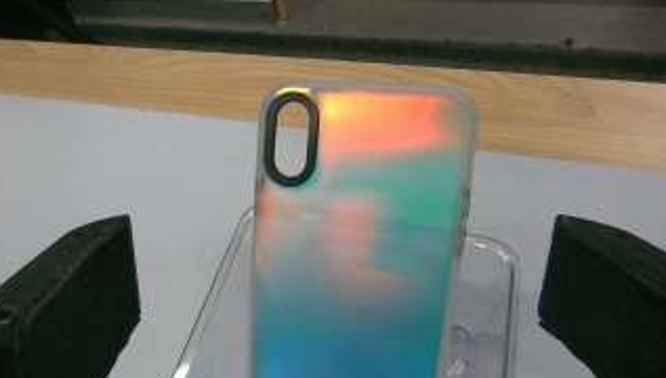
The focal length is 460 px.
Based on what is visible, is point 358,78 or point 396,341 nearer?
point 396,341

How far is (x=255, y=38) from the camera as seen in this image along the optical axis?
1428 millimetres

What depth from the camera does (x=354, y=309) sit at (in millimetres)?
156

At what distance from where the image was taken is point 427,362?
0.15 m

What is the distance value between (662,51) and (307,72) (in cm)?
121.5

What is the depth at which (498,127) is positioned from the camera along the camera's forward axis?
311 mm

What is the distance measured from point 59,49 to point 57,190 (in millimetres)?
215

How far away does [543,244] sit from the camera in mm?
233

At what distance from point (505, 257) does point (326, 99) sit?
5.08 inches

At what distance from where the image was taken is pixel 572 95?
32.1 cm

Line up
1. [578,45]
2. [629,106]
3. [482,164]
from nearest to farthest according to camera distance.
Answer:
[482,164]
[629,106]
[578,45]

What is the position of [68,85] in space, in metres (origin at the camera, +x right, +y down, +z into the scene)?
(-0.237, -0.093, 0.394)

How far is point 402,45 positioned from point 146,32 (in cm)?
85.5

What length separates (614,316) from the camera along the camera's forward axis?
6.8cm

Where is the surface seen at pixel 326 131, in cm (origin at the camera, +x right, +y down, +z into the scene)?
(-0.2, -1.9, 15.3)

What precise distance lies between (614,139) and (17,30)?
5.183 ft

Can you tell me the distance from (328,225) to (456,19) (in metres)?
1.36

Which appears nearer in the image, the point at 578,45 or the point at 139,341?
the point at 139,341

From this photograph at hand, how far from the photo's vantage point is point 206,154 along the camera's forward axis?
0.29m

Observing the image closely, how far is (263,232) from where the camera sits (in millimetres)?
163

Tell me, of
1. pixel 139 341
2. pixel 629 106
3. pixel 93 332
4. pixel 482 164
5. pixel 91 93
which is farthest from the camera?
pixel 91 93

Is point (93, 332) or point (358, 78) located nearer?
point (93, 332)

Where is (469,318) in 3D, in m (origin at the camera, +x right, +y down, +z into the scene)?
(0.063, 0.060, 0.214)
